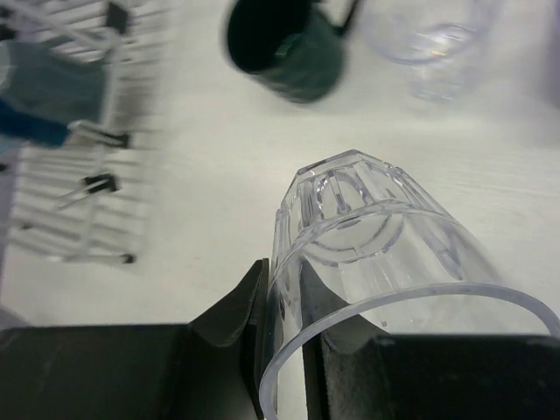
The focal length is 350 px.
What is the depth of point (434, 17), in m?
0.292
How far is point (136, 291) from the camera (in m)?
0.452
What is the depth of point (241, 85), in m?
0.390
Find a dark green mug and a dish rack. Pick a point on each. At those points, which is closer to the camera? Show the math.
Dark green mug: pixel (283, 41), depth ≈ 34.7 cm
Dish rack: pixel (88, 192), depth ≈ 39.0 cm
Compare the depths: 34.7 < 39.0
Answer: dark green mug
